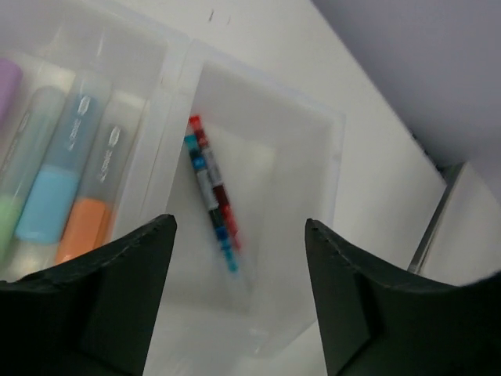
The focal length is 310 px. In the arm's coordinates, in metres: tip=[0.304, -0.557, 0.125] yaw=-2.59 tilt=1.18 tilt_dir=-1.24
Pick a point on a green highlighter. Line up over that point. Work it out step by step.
Green highlighter: pixel (34, 135)
Going straight down, the gripper lands at: (183, 240)
Offset right in the picture ≈ -0.102 m
Offset up in the picture ≈ 0.058 m
Picture right, in the arm's axes = (cos(yaw), sin(yaw)) = (cos(-2.59), sin(-2.59)) = (-0.852, -0.524)
Picture up, in the arm's axes = (-sin(yaw), cos(yaw)) = (0.524, -0.852)
Move = offset right × picture right + offset up × picture up = -0.102 × (-0.852, -0.524) + 0.058 × (0.524, -0.852) = (0.117, 0.004) m
Target = tip + move = (0.304, -0.557) + (0.117, 0.004) = (0.421, -0.553) m
Length of the move = √(0.117² + 0.004²) = 0.117 m
Already lined up (within 0.02 m)? 0.117 ≥ 0.02, so no
